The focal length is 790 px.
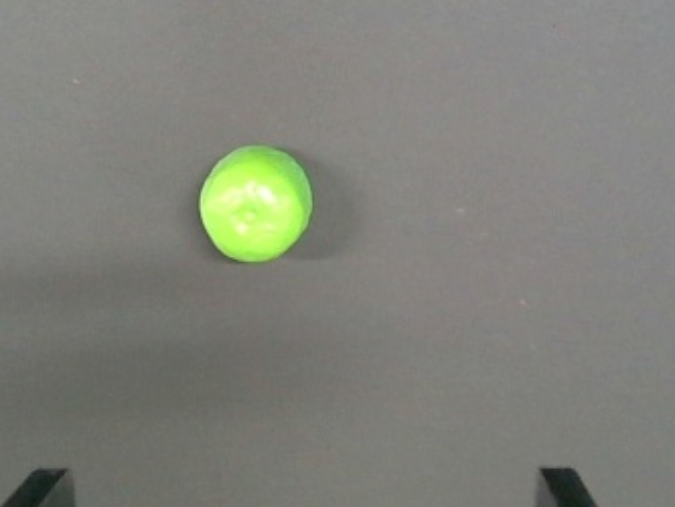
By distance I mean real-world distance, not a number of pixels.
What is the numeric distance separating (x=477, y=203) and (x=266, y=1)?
0.21 metres

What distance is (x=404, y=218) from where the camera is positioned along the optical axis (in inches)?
22.78

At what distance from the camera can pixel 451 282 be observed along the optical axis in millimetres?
593

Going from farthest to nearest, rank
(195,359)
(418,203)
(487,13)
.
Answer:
1. (195,359)
2. (418,203)
3. (487,13)

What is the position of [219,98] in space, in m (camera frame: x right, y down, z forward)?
(-0.083, -0.110, 0.554)

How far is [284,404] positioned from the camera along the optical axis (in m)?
0.62

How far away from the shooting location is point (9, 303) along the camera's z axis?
60.0 centimetres

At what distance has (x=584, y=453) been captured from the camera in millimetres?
633

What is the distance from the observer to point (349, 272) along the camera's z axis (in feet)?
1.94

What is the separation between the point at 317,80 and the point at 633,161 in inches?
9.29

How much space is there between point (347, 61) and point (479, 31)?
9.4 centimetres

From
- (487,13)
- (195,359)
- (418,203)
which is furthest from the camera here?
(195,359)

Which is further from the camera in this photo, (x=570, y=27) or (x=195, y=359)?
(x=195, y=359)

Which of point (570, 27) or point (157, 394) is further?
point (157, 394)

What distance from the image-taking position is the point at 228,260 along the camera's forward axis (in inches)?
23.19

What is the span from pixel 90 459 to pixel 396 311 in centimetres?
27.5

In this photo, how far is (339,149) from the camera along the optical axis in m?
0.56

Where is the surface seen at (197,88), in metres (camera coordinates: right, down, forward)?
(-0.099, -0.117, 0.552)

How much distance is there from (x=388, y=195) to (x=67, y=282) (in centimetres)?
25.0

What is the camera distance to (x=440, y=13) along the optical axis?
0.54 meters

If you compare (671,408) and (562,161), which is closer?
(562,161)

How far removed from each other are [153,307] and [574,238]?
0.32 meters

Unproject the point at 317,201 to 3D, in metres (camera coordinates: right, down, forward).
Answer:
(-0.015, -0.038, 0.575)
